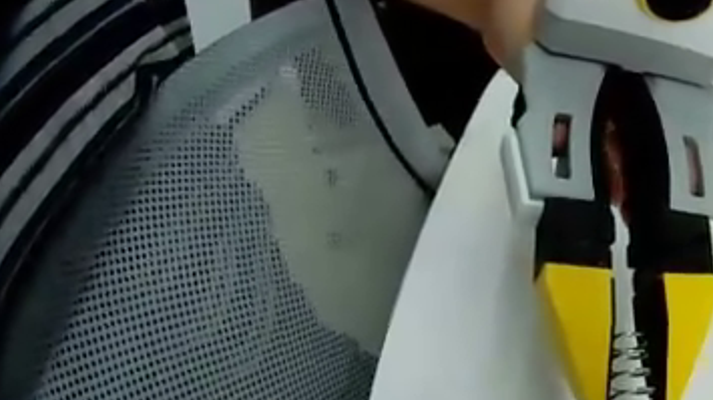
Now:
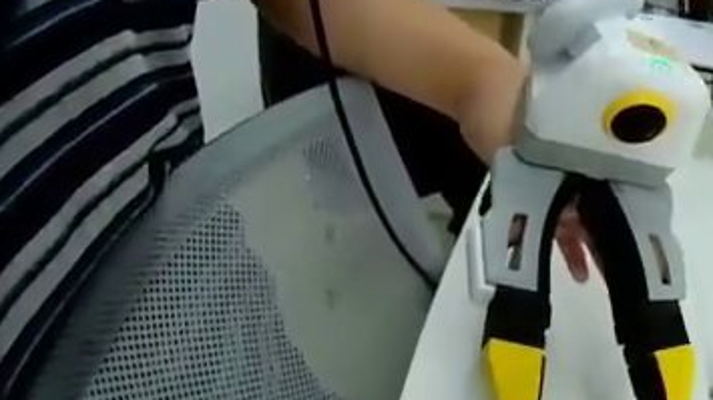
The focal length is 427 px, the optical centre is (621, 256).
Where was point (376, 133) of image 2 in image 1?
[370, 40]
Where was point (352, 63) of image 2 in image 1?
out of view
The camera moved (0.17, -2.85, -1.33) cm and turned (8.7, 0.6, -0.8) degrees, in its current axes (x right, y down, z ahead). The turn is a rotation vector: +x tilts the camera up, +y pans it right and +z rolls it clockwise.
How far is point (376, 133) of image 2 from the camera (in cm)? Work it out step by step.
Match in image 1: (370, 40)
Lens distortion: too large to triangulate
Estimated depth ≈ 26.8 cm
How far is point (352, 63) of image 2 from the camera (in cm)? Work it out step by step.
Match in image 1: out of view, so can't triangulate
Estimated depth ≈ 22.0 cm
